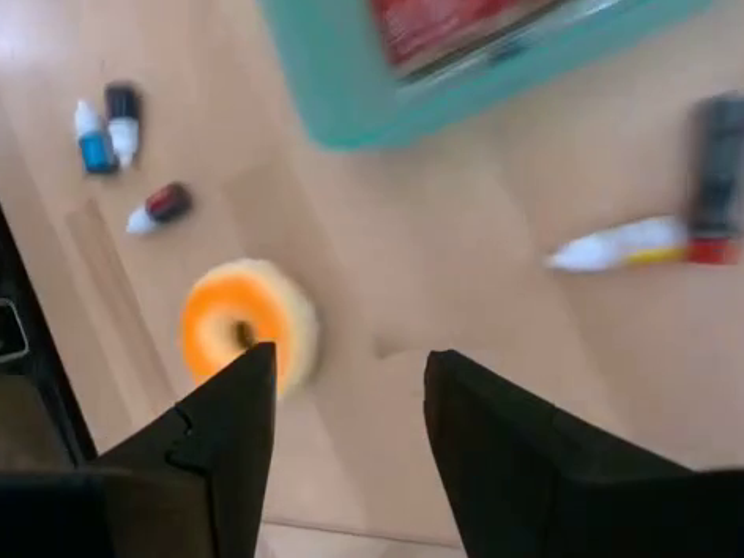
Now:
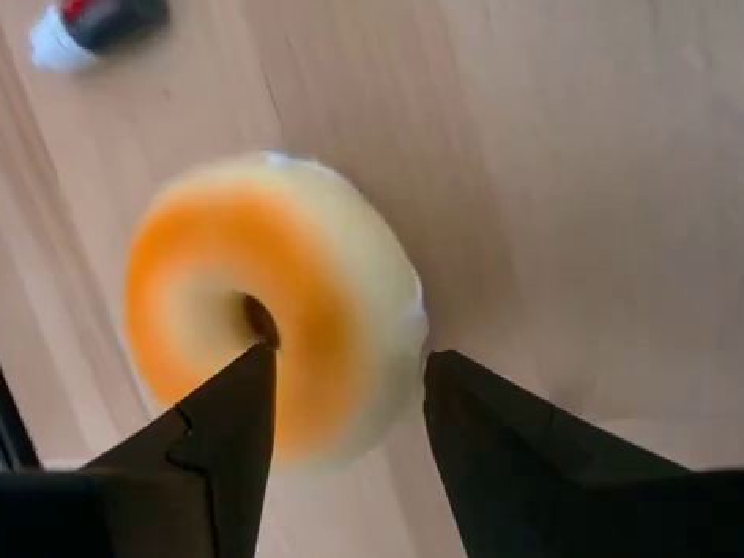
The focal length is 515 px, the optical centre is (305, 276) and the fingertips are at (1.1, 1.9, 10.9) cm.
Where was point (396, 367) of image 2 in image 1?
[309, 346]
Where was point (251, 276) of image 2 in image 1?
[244, 312]
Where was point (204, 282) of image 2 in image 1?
[218, 312]
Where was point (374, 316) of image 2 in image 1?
[298, 325]
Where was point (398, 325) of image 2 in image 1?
[307, 327]
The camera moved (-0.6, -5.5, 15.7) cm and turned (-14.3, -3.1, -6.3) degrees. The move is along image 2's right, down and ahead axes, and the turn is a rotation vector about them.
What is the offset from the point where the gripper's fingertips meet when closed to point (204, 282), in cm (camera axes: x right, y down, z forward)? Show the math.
Match in image 1: (218, 312)
Lens distortion: small
Corrected for the turn = (218, 312) rotated by (14.3, 3.1, 6.3) degrees = (249, 174)
Shift in y = 174 - 282 = -108 px
Pixels from centre = 174 - 276 = -102 px
Depth = (focal length * move down - pixels from centre * move ahead) / shift = (515 * (-5.5) - (-102) * 15.7) / (-108) = (-2832.5 - (-1601.4)) / (-108) = -1231.1 / (-108) = 11.4 cm
Right of the camera = (x - centre x) * depth / focal length = (204 - 305) * 11.4 / 515 = -2.2 cm
Down from the camera = (y - centre y) * depth / focal length = (282 - 276) * 11.4 / 515 = 0.1 cm
Offset = (right, down, depth) - fingertips = (-2.2, 0.1, 11.4) - (1.1, 1.9, 10.9) = (-3.3, -1.8, 0.5) cm
Between the fingers? maybe
